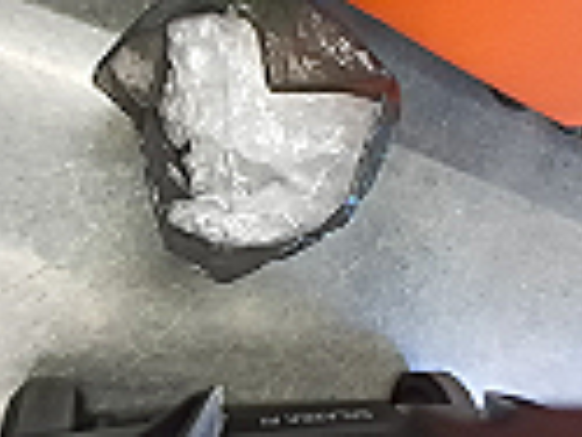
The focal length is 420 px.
<question>How much depth separates pixel <20, 90> from pixel <467, 332>?</question>
<answer>14.0 in</answer>
<question>For this image, determine the depth of pixel <137, 276>.</question>
<answer>21.9 in</answer>
<question>please estimate depth for pixel <197, 202></question>
<answer>16.8 in</answer>
<question>Who's closer to the camera, pixel <183, 327> or pixel <421, 341>?</question>
<answer>pixel <183, 327></answer>
<question>Report the point-to-point distance between pixel <467, 332> and pixel <20, 90>.</question>
<answer>33.4 in</answer>
<question>depth from camera for pixel <346, 118></question>
<answer>14.9 in</answer>
<question>Estimate the real-world distance between pixel <137, 276> and pixel <346, 118>.</question>
<answer>13.9 in</answer>
